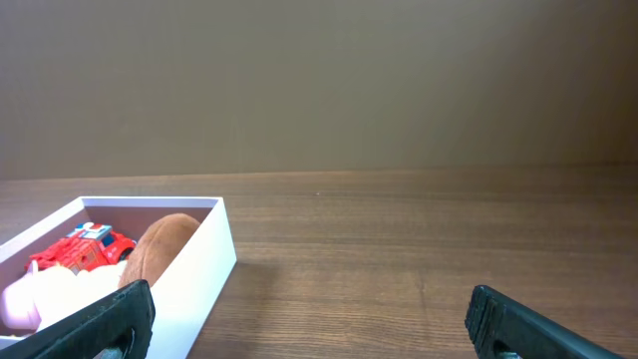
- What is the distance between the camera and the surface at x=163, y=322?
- Close to 250 mm.
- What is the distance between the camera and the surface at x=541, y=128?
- Close to 558 mm.
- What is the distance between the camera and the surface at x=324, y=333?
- Close to 301 mm.
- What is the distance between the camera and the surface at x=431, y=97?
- Close to 552 mm.
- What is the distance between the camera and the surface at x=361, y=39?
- Close to 521 mm.
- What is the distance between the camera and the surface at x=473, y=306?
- Close to 93 mm.
